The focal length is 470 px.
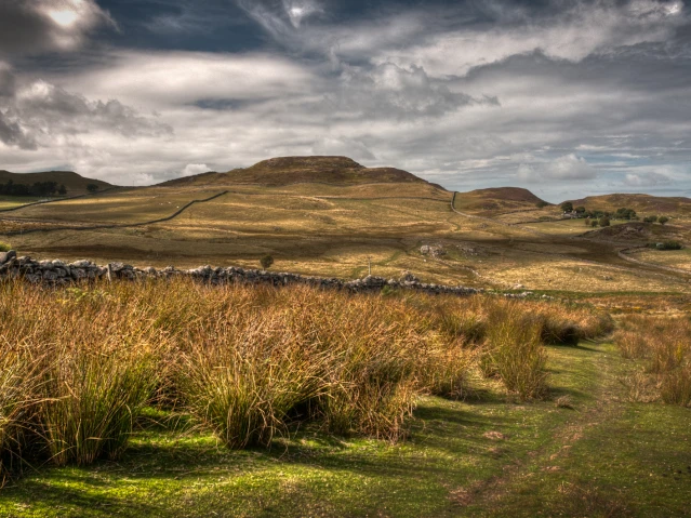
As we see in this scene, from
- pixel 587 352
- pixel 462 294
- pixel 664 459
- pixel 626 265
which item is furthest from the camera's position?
pixel 626 265

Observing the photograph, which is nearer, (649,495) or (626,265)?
(649,495)

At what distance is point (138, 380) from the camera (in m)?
4.97

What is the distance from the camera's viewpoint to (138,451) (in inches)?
186

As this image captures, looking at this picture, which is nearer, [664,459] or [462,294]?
[664,459]

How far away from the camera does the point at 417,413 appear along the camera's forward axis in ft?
21.9

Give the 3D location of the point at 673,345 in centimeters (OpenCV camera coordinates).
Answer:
(871, 230, 1202)

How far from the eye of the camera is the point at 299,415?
5.90 m

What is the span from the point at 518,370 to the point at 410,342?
209 cm

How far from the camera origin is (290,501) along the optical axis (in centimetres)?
408

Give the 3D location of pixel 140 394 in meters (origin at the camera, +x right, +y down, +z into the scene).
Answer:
(-2.14, 1.42, 5.08)

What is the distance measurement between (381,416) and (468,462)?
112cm

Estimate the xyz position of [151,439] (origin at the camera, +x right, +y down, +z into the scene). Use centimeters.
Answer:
(-200, 188, 503)

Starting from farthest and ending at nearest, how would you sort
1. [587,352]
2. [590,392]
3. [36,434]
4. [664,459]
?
[587,352], [590,392], [664,459], [36,434]

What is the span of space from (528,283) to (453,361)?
173 feet

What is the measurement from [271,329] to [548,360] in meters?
7.88

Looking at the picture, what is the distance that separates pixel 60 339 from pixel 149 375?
0.98 m

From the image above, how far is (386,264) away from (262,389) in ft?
189

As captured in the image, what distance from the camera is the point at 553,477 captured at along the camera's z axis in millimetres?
4895

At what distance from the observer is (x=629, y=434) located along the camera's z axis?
246 inches

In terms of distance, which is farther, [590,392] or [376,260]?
[376,260]

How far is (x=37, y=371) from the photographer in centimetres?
472

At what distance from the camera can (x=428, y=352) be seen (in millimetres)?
7855
